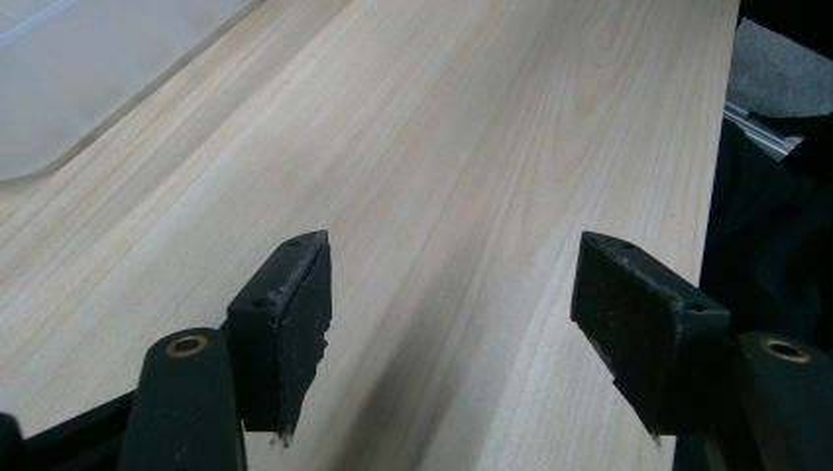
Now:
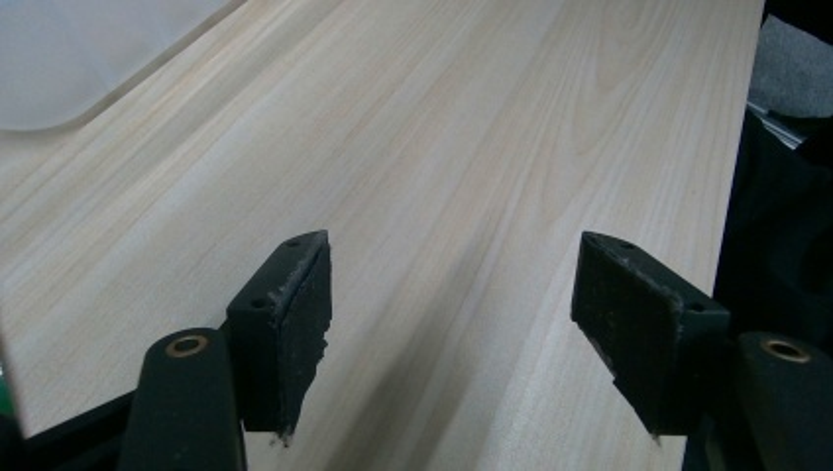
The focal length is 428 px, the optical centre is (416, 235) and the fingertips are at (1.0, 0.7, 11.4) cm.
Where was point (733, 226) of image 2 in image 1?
[715, 240]
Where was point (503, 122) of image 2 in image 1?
[483, 151]
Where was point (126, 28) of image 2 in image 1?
[97, 74]
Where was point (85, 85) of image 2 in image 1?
[56, 133]
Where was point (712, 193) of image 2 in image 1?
[690, 215]
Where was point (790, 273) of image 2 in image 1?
[774, 283]
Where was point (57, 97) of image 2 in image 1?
[28, 147]
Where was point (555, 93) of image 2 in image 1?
[533, 119]
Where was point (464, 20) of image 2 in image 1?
[442, 47]
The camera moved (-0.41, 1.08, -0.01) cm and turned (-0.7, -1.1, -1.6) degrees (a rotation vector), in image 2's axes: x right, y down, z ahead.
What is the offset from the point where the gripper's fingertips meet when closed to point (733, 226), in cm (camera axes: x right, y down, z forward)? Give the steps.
Match in image 1: (715, 240)
Lens distortion: small
Without the rotation = (715, 240) rotated by (0.7, 1.1, 1.6) degrees = (727, 243)
Shift in y = 243 - 226 = 17 px
Pixels from centre = 243 - 235 = 8 px
Depth = (focal length * move down - pixels from centre * move ahead) / shift = (428 * 1.08 - 8 * (-0.01)) / 17 = (462.24 - (-0.08)) / 17 = 462.32 / 17 = 27.2 cm
Right of the camera ~ 20.4 cm
Down from the camera ~ -0.6 cm
From the fingertips = (right, down, depth) - fingertips = (20.4, -0.6, 27.2) - (1.0, 0.7, 11.4) = (19.4, -1.3, 15.8) cm
Is that point where the fingertips would close? no
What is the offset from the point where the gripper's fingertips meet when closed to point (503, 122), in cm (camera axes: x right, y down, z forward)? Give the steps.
Match in image 1: (483, 151)
Lens distortion: small
Without the rotation = (483, 151) rotated by (0.7, 1.1, 1.6) degrees = (494, 147)
Shift in y = 147 - 122 = 25 px
Pixels from centre = 147 - 235 = -88 px
Depth = (focal length * move down - pixels from centre * move ahead) / shift = (428 * 1.08 - (-88) * (-0.01)) / 25 = (462.24 - 0.88) / 25 = 461.36 / 25 = 18.5 cm
Right of the camera = (x - centre x) * depth / focal length = (503 - 416) * 18.5 / 428 = 3.8 cm
Down from the camera = (y - centre y) * depth / focal length = (122 - 235) * 18.5 / 428 = -4.9 cm
From the fingertips = (right, down, depth) - fingertips = (3.8, -4.9, 18.5) - (1.0, 0.7, 11.4) = (2.8, -5.6, 7.1) cm
Is that point where the fingertips would close? no
